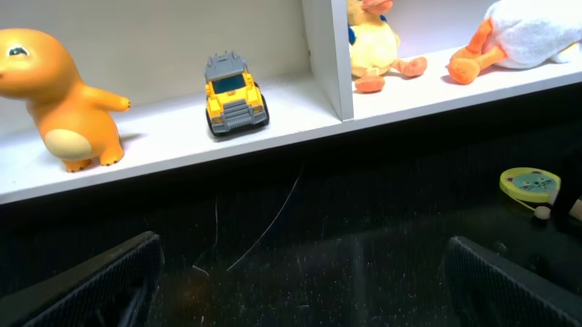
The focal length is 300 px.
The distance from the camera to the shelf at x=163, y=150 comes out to 13 in.
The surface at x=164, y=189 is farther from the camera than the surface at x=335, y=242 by 5 in.
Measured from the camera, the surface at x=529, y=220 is 11 in away.
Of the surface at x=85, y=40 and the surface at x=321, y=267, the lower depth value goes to the surface at x=321, y=267.
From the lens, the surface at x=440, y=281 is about 10 in away.
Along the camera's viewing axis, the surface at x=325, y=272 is 11 in out.
